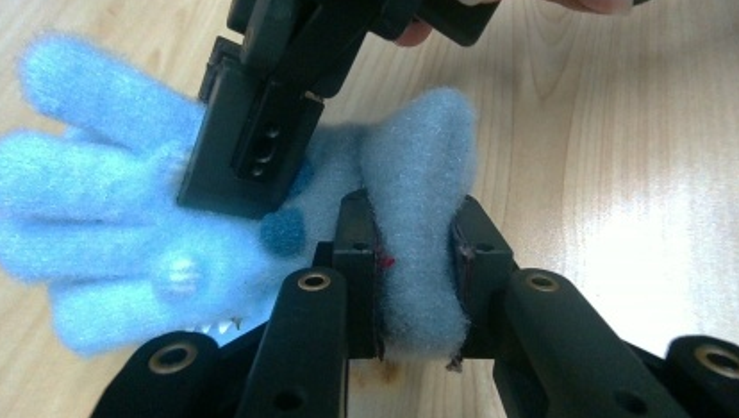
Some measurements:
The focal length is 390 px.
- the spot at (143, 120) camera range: 0.10 meters
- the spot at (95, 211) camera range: 0.10 meters
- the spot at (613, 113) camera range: 0.15 meters
